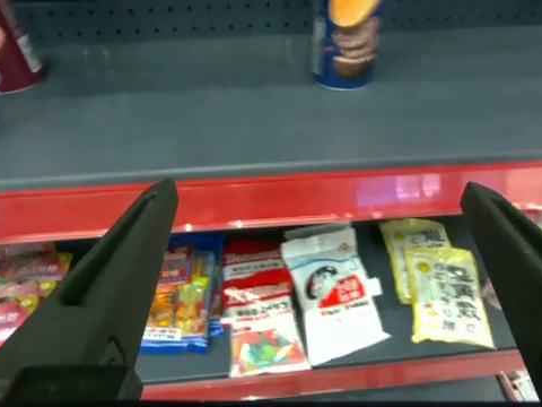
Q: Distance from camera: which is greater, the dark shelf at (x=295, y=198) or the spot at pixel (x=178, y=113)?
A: spot at pixel (x=178, y=113)
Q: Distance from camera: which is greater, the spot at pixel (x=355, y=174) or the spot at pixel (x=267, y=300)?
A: spot at pixel (x=267, y=300)
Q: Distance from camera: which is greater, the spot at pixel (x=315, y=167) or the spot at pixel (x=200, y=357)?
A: spot at pixel (x=200, y=357)
